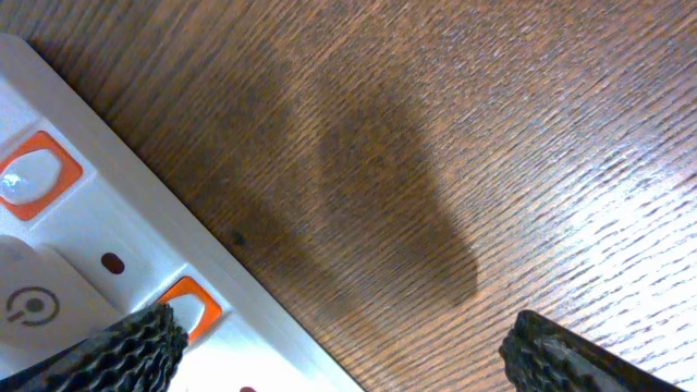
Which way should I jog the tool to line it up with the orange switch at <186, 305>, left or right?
Left
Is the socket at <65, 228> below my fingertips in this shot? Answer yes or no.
No
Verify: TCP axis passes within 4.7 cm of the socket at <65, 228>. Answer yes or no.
No
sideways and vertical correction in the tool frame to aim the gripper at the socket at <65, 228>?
7.9 cm to the left, then 2.1 cm up
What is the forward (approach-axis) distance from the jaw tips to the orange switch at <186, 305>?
0.9 cm
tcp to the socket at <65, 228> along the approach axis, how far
1.4 cm
